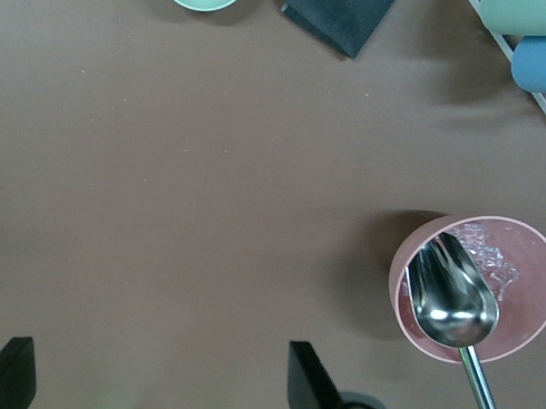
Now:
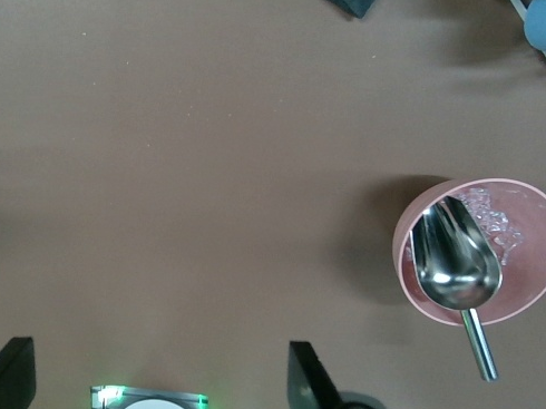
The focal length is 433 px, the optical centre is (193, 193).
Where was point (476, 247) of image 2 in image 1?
[472, 283]
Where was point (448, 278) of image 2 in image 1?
[445, 314]
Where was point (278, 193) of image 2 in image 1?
[273, 228]
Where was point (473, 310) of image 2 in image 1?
[470, 347]
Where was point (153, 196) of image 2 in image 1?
[149, 231]
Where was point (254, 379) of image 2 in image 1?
out of view
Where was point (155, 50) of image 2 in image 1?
[152, 88]
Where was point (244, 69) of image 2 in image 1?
[240, 107]
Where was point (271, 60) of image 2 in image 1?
[266, 98]
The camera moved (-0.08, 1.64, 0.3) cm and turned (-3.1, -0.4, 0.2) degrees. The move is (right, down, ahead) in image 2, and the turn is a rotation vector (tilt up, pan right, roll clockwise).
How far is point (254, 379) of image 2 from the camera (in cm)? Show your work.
In image 1: out of view, so can't triangulate
Estimated depth ≈ 70.3 cm
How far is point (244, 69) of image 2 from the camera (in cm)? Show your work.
In image 1: (240, 107)
Lens distortion: small
Without the rotation = (240, 107) rotated by (3.1, 0.4, -0.2) degrees = (243, 82)
Parallax in y = 82 - 69 = 13 px
Pixels from centre = 82 - 193 = -111 px
Depth = (focal length × move down - pixels from centre × move ahead) / parallax = (433 × 1.64 - (-111) × 0.3) / 13 = (710.12 - (-33.3)) / 13 = 743.42 / 13 = 57.2 cm
